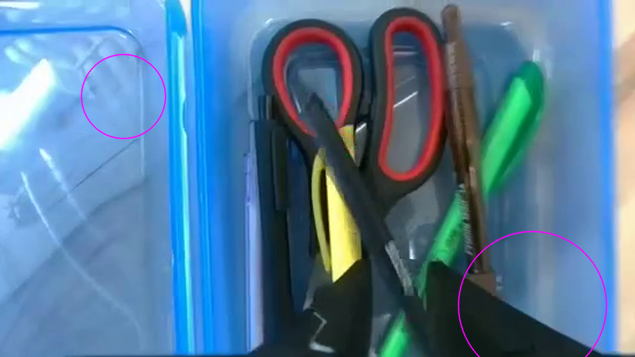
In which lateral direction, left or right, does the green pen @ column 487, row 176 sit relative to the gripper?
right
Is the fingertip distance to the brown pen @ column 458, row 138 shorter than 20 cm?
yes
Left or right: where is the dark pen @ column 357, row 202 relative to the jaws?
left
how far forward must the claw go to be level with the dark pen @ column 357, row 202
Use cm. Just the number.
3.4
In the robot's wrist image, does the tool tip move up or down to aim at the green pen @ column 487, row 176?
up
